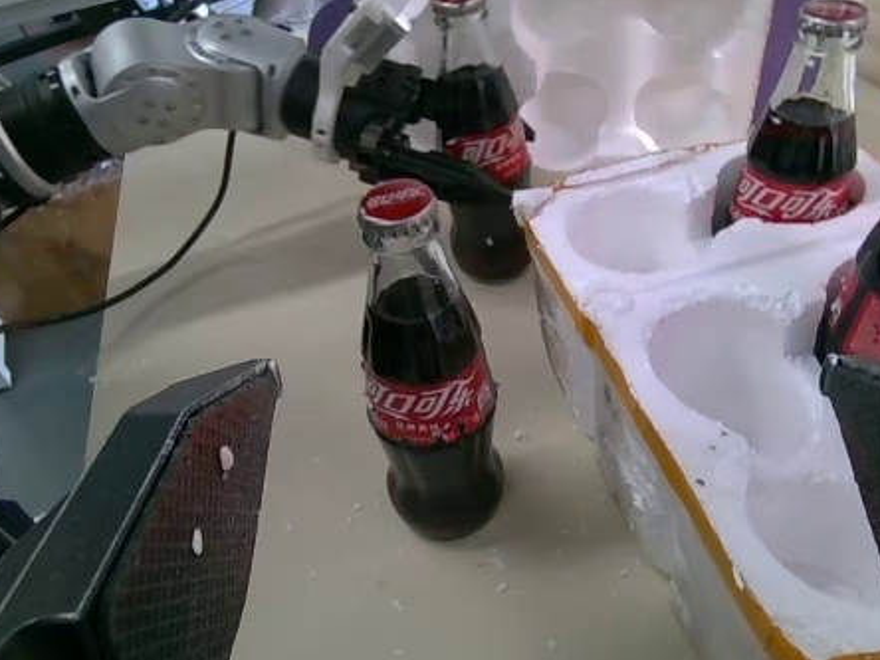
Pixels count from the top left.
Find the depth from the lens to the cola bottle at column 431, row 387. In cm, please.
30.1 centimeters

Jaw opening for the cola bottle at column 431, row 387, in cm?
4.8 centimeters

